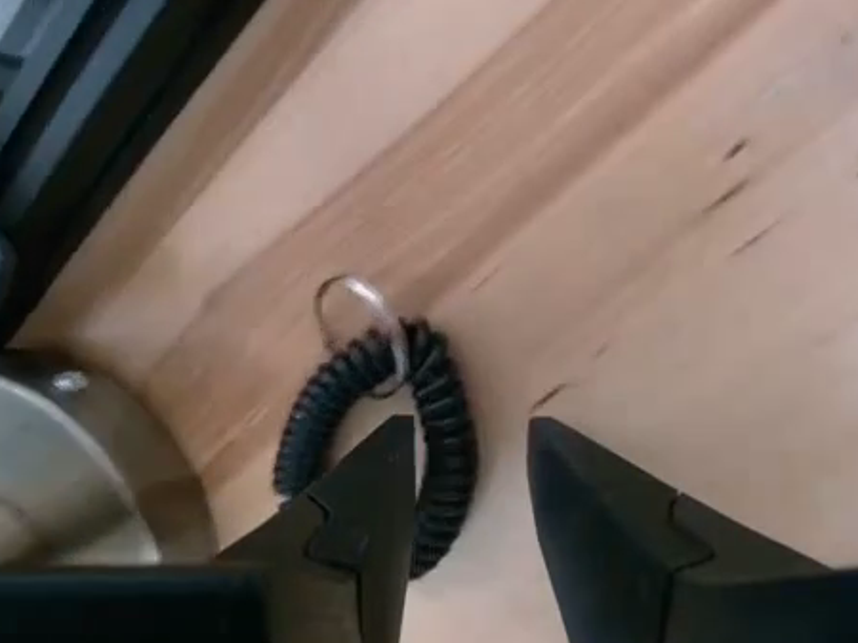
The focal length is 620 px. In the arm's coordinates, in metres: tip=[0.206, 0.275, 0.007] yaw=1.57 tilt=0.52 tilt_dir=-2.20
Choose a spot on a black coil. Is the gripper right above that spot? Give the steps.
Black coil: pixel (456, 401)
Going straight down, the gripper lands at: (480, 446)
Gap right in the image ≈ -0.004 m
Gap up in the image ≈ 0.008 m
Image right, in the arm's axes = (cos(yaw), sin(yaw)) = (cos(1.57), sin(1.57)) = (0.001, 1.000)
Image up, in the arm's axes = (-sin(yaw), cos(yaw)) = (-1.000, 0.001)
Move = gap right × image right + gap up × image up = -0.004 × (0.001, 1.000) + 0.008 × (-1.000, 0.001) = (-0.008, -0.004) m
Goal = tip + move = (0.206, 0.275) + (-0.008, -0.004) = (0.198, 0.271) m
Distance to move = √((-0.008)² + (-0.004)²) = 0.009 m
Lined up (within 0.02 m)? 0.009 < 0.02, so yes
